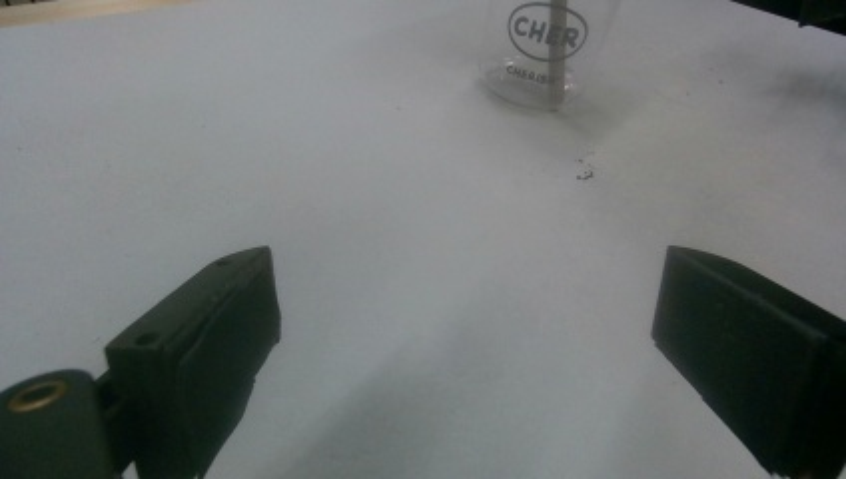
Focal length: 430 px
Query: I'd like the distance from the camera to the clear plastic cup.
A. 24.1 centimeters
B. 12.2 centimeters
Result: A.
